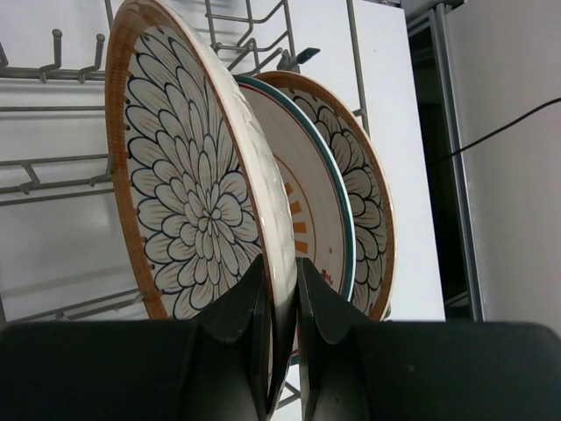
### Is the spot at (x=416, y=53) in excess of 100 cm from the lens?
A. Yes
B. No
B

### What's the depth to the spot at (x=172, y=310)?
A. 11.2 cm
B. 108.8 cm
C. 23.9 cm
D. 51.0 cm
C

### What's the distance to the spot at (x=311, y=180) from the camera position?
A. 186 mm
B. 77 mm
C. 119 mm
A

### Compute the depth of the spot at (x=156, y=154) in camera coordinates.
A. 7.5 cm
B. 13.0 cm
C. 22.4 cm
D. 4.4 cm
C

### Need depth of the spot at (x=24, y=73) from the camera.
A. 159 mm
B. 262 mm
B

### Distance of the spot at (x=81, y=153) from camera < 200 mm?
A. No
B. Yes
A

